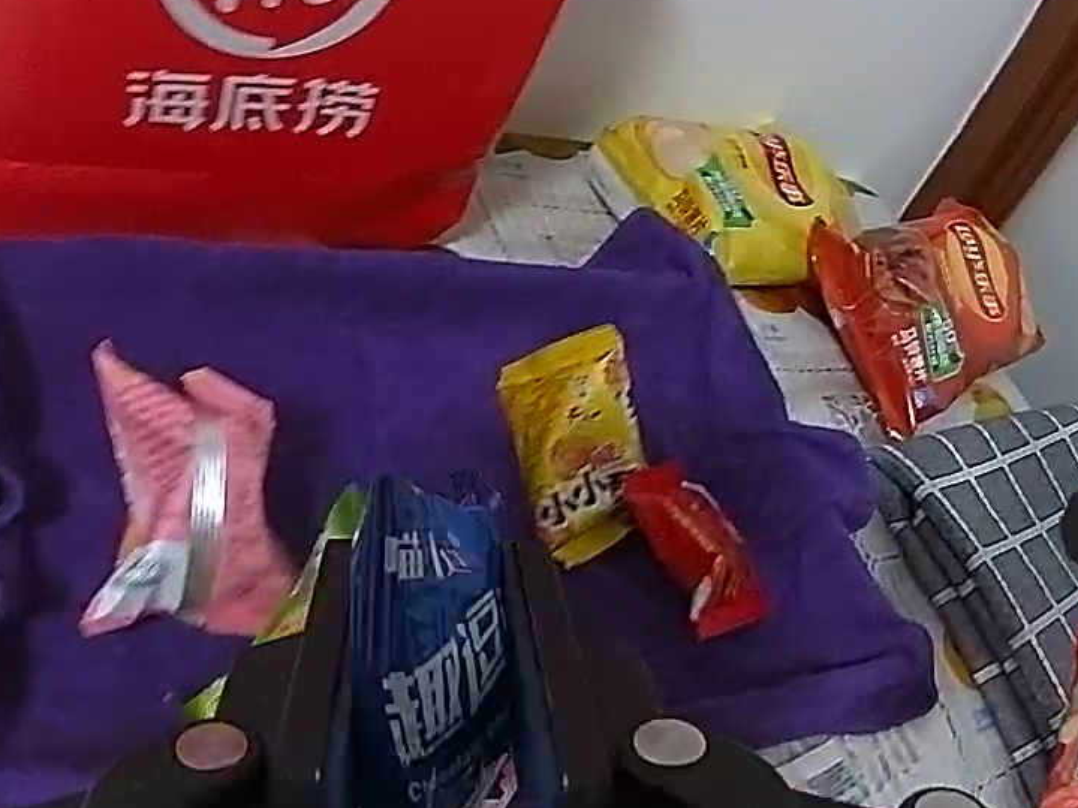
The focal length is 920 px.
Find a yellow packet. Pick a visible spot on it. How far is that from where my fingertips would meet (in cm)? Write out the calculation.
Where the fingertips would meet: pixel (429, 575), depth ≈ 13.1 cm
Yellow packet: pixel (577, 442), depth ≈ 32.8 cm
Forward = object depth - fingertip depth = 32.8 - 13.1 = 19.7 cm
Right of the fingertips ≈ 5.3 cm
Down from the fingertips ≈ 0.4 cm
Total distance = √(forward² + right² + down²) = √(19.7² + 5.3² + 0.4²) = 20.4 cm
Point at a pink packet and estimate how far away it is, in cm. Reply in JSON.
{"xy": [187, 479], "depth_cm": 25.5}
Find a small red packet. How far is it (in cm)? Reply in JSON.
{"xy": [696, 546], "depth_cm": 31.9}
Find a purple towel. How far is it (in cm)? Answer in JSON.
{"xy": [360, 344], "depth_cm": 37.1}
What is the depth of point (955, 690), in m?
0.335
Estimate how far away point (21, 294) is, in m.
0.317
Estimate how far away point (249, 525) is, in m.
0.258
